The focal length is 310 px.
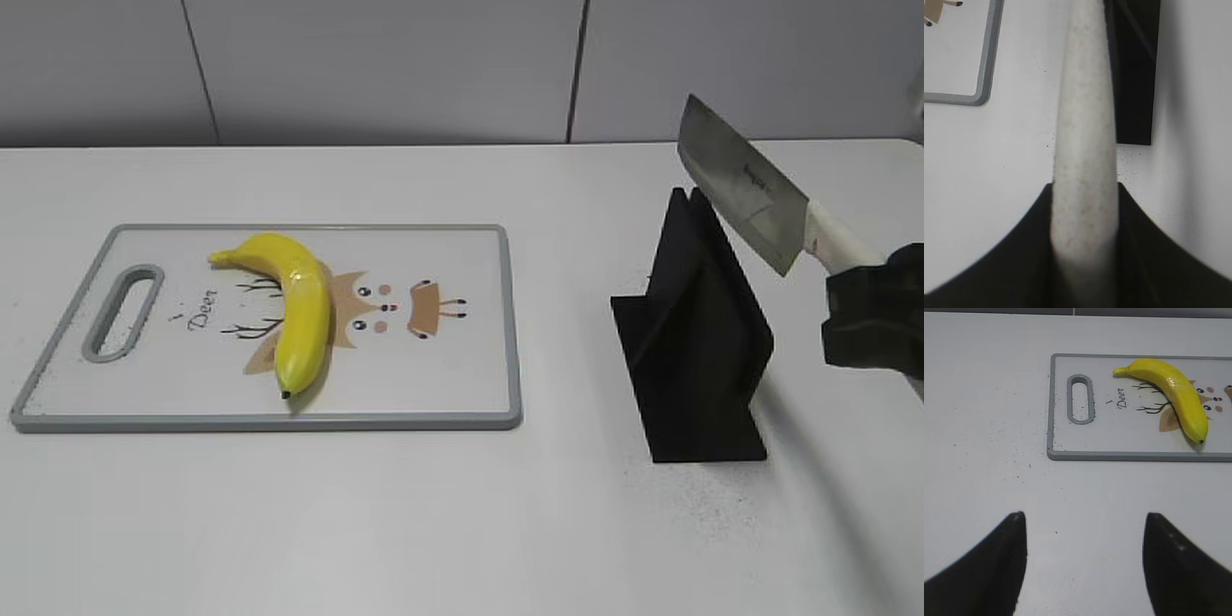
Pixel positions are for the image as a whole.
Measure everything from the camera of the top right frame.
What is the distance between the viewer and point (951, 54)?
1.079 ft

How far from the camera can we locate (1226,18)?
0.916 feet

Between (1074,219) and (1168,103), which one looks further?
(1168,103)

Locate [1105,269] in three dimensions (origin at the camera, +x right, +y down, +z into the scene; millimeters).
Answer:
(7, 31, 85)

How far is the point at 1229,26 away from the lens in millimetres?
278

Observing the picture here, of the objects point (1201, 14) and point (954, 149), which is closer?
point (1201, 14)

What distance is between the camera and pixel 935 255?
32.0 cm

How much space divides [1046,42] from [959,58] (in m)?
0.092

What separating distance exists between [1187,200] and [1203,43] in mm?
142

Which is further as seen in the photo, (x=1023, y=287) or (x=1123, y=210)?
(x=1123, y=210)

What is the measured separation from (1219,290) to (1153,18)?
280 millimetres

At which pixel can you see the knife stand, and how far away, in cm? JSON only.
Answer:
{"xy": [1134, 71], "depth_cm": 28.5}

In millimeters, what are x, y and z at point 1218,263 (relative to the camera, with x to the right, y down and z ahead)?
(118, 92, 266)

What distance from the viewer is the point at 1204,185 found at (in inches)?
10.74

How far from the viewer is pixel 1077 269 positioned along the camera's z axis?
83 millimetres

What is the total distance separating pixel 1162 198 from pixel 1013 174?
142 millimetres

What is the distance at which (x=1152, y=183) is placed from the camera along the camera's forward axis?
0.282 meters

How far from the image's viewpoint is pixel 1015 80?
31.8cm
